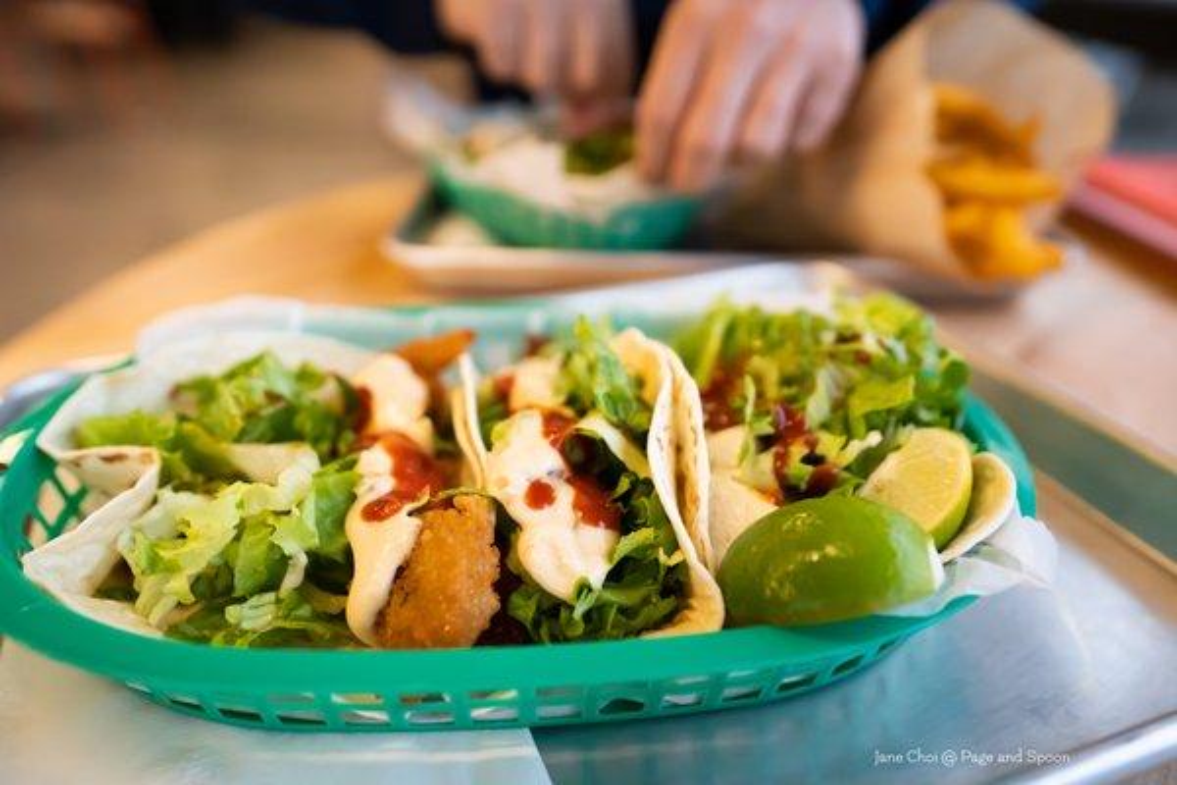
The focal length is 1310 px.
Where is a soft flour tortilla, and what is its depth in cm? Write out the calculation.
Position in the image: (748, 505)
Edge pixels: (677, 462), (1011, 517)
Size in the image = √((1011 - 677)² + (517 - 462)²) = 338 px
True size ≈ 10.4 cm
Depth = focal length · true size / size in the image = 1310 · 10.4 / 338 = 40.3 cm
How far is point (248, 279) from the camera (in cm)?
64.5
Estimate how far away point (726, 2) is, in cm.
60.6
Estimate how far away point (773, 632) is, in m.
0.354
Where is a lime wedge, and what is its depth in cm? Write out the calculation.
Position in the image: (826, 564)
Edge pixels: (718, 577), (934, 550)
Size in the image = √((934 - 718)² + (577 - 550)²) = 218 px
True size ≈ 5.9 cm
Depth = focal length · true size / size in the image = 1310 · 5.9 / 218 = 35.5 cm
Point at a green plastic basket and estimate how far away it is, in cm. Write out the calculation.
Position in the image: (569, 224)
Edge pixels: (446, 199), (685, 232)
Size in the image = √((685 - 446)² + (232 - 199)²) = 241 px
True size ≈ 12.1 cm
Depth = focal length · true size / size in the image = 1310 · 12.1 / 241 = 65.8 cm
